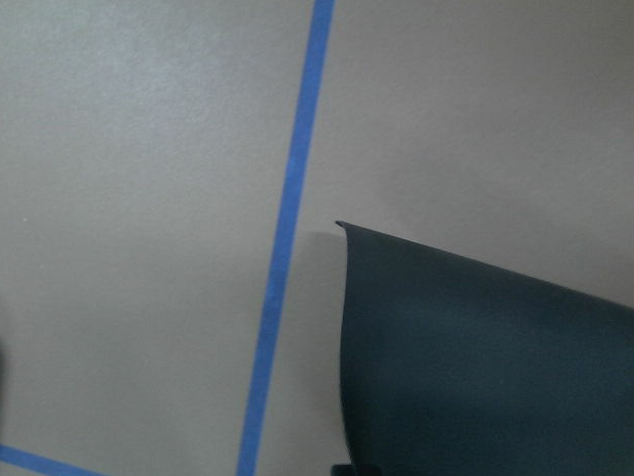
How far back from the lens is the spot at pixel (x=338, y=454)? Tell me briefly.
Around 23.7 centimetres.
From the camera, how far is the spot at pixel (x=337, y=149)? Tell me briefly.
It's about 23.0 centimetres away.
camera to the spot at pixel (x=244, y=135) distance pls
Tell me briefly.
23.6 centimetres.
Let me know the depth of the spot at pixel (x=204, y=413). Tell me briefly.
The depth is 24.8 centimetres.
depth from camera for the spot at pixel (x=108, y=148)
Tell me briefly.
24.9 centimetres, roughly.
